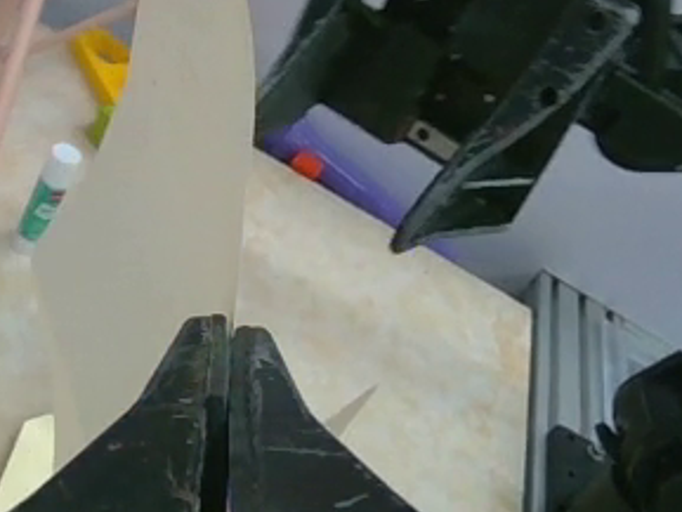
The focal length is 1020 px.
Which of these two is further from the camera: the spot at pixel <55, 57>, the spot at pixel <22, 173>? The spot at pixel <55, 57>.
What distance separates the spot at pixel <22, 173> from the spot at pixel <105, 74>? Approx. 15.8 centimetres.
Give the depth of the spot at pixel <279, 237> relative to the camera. Approx. 82.4 centimetres.
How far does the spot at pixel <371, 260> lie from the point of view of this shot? Approx. 86.5 centimetres.
